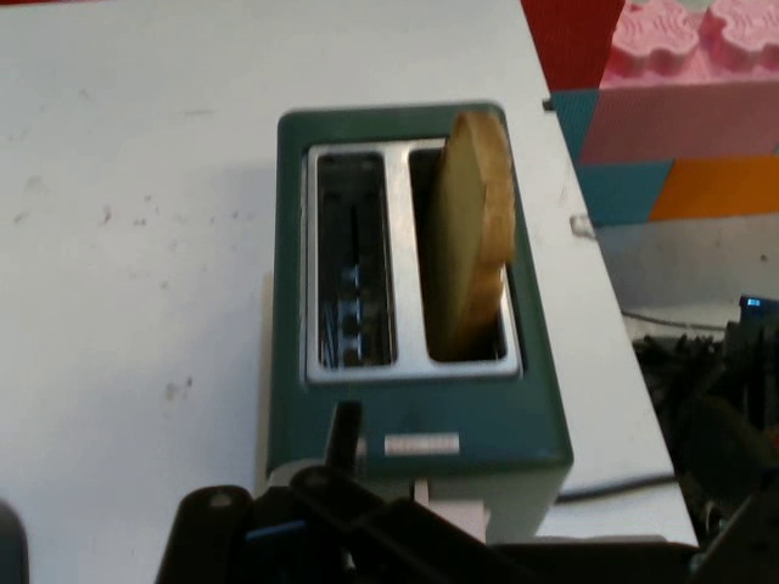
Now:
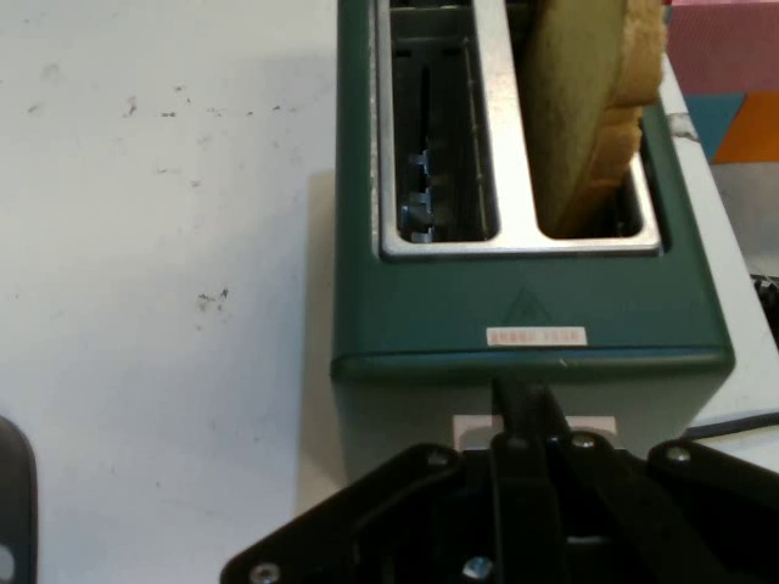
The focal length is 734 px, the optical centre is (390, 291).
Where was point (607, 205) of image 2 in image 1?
[487, 330]
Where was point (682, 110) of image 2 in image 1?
[582, 211]
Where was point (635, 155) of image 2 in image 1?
[504, 294]
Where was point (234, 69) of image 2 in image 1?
[198, 179]
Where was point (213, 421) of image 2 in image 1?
[179, 500]
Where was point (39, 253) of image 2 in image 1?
[26, 352]
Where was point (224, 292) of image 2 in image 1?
[189, 382]
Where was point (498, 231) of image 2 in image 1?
[398, 357]
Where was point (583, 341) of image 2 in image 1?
[457, 444]
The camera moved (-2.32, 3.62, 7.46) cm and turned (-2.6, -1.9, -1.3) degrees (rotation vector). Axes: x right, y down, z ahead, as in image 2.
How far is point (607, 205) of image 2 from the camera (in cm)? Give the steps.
Match in image 1: (487, 330)
Lens distortion: small
Without the rotation = (487, 330) rotated by (2.6, 1.9, 1.3) degrees = (511, 299)
Disparity in x = 511 - 607 = -96 px
Pixels from centre = 511 - 390 = 121 px
Depth = (focal length * move right - pixels from centre * move ahead) / disparity = (734 * (-2.32) - 121 * 7.46) / (-96) = (-1702.88 - 902.66) / (-96) = -2605.54 / (-96) = 27.1 cm
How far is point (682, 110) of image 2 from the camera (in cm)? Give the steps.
Match in image 1: (582, 211)
Lens distortion: small
Without the rotation = (582, 211) rotated by (2.6, 1.9, 1.3) degrees = (612, 181)
Disparity in y = 181 - 110 = 71 px
Pixels from centre = 181 - 291 = -110 px
Depth = (focal length * move down - pixels from centre * move ahead) / disparity = (734 * 3.62 - (-110) * 7.46) / 71 = (2657.08 - (-820.6)) / 71 = 3477.68 / 71 = 49.0 cm
